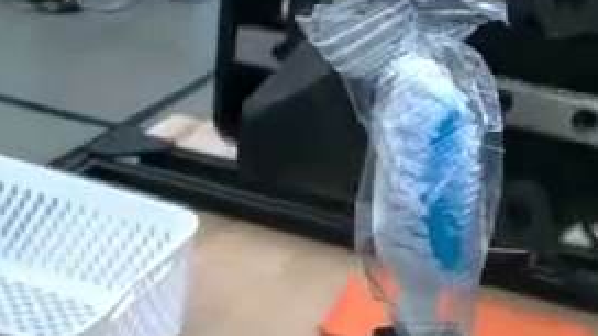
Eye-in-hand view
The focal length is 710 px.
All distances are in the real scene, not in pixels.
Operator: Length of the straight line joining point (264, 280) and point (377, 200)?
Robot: Best guess: 46.1 centimeters.
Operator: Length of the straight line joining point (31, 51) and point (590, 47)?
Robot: Best guess: 372.4 centimeters.
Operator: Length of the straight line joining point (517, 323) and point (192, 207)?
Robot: Best guess: 29.6 centimeters.
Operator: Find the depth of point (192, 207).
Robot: Roughly 63.7 centimeters.
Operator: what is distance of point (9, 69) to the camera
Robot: Roughly 335.1 centimeters.
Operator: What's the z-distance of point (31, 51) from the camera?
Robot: It's 359.2 centimeters away.
